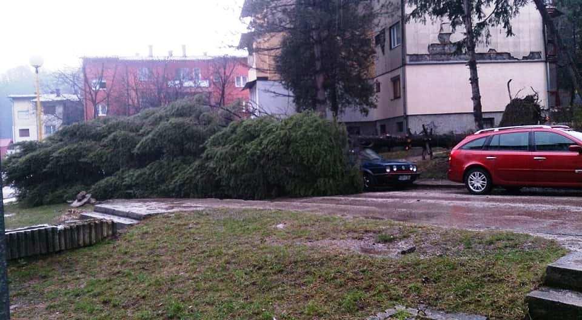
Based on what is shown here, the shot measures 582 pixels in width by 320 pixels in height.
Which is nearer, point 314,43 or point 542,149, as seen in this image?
point 542,149

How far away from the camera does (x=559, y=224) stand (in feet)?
26.6

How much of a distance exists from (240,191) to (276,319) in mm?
12111

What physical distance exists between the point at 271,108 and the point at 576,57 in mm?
18600

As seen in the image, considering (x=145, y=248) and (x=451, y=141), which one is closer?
(x=145, y=248)

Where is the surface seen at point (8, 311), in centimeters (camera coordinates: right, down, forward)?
(-180, 96, 336)

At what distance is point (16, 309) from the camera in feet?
22.0

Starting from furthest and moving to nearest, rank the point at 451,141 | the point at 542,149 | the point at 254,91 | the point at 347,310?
the point at 254,91 > the point at 451,141 > the point at 542,149 > the point at 347,310

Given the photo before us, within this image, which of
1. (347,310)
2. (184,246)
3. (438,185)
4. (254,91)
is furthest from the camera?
(254,91)

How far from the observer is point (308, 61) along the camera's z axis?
25.6 m

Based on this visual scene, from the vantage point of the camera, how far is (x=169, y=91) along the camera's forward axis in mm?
38062

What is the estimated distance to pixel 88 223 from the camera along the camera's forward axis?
30.8ft

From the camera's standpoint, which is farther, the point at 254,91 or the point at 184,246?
the point at 254,91

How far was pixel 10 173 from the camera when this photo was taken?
2095 cm

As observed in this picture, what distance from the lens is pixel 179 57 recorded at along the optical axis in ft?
165

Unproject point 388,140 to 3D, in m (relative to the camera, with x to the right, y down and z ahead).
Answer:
(4.06, -0.80, 22.02)

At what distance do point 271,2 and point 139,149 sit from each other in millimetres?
9037

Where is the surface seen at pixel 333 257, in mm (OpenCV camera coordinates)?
(520, 1185, 6430)

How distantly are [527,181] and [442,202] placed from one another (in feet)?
8.65

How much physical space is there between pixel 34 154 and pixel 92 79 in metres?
21.5

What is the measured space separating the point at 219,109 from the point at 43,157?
24.2 feet

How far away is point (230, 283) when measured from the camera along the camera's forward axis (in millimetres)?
6324

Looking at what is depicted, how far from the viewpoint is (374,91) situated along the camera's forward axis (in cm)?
2905
